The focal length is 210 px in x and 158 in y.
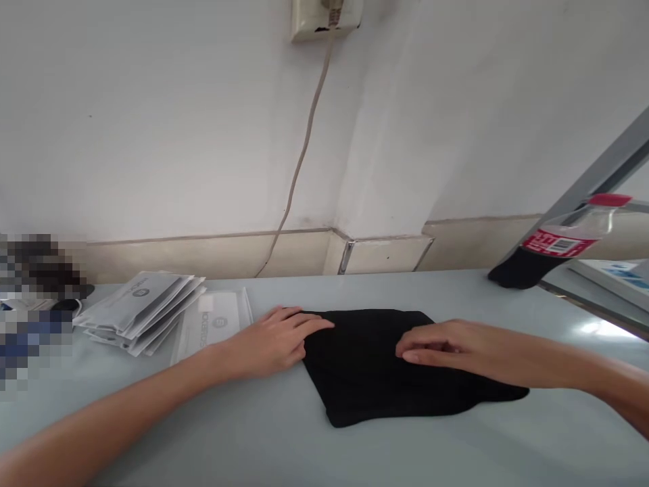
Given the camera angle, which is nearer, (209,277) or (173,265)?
(173,265)

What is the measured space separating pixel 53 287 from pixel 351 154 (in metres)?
0.714

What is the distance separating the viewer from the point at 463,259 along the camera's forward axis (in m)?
0.813

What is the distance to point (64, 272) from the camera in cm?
29.2

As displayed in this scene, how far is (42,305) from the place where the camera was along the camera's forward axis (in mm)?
258

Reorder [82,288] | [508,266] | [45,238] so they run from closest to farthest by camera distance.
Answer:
1. [45,238]
2. [82,288]
3. [508,266]

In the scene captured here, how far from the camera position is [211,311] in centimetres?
37.7

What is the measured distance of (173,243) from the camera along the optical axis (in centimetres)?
44.4

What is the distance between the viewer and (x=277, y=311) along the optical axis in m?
0.365

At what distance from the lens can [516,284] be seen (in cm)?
62.5

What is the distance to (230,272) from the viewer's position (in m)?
0.553

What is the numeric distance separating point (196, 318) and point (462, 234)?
71.1cm

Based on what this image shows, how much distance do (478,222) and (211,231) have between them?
0.661 meters

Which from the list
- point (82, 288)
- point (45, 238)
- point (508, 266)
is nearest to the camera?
point (45, 238)

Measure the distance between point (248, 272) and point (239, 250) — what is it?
99 millimetres

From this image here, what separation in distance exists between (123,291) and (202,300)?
0.158 metres

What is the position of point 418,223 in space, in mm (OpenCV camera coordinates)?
(173, -55, 559)

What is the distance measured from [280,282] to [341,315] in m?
0.157

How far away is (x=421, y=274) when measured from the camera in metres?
0.608

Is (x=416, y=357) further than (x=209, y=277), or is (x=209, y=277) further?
(x=209, y=277)

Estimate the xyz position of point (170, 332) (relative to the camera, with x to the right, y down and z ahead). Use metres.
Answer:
(-0.260, 0.211, 0.304)

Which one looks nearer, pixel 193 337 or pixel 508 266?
pixel 193 337

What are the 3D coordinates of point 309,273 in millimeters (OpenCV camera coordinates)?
(-50, 116, 651)
